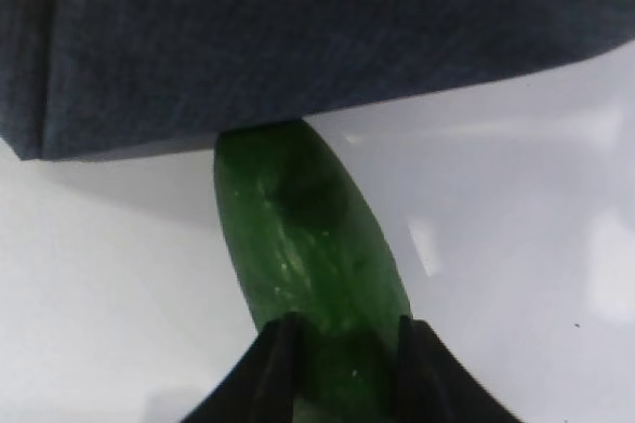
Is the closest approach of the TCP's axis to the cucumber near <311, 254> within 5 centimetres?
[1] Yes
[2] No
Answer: 1
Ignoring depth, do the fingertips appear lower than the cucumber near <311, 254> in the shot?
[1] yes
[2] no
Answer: 1
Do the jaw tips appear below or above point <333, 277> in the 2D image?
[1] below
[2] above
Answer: 1
